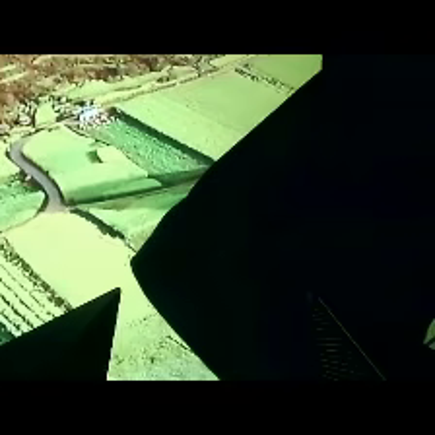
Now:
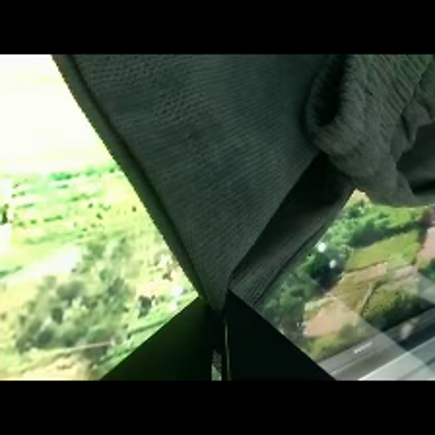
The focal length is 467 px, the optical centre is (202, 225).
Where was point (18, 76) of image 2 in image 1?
[135, 306]
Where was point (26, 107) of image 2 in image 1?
[139, 317]
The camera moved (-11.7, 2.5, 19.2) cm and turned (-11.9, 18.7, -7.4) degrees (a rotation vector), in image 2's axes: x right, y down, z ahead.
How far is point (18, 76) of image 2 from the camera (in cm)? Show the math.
In image 1: (135, 306)
Lens distortion: small
Without the rotation = (135, 306) rotated by (11.9, -18.7, 7.4) degrees = (-37, 190)
Disparity in y = 190 - 76 = 114 px
Pixels from centre = 190 - 225 = -35 px
Depth = (focal length · move down - pixels from centre · move ahead) / disparity = (467 · 2.5 - (-35) · 19.2) / 114 = (1167.5 - (-672)) / 114 = 1839.5 / 114 = 16.1 cm
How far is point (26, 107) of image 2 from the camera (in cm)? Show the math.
In image 1: (139, 317)
Lens distortion: small
Without the rotation = (139, 317) rotated by (11.9, -18.7, 7.4) degrees = (-33, 203)
Disparity in y = 203 - 107 = 96 px
Pixels from centre = 203 - 225 = -22 px
Depth = (focal length · move down - pixels from centre · move ahead) / disparity = (467 · 2.5 - (-22) · 19.2) / 96 = (1167.5 - (-422.4)) / 96 = 1589.9 / 96 = 16.6 cm
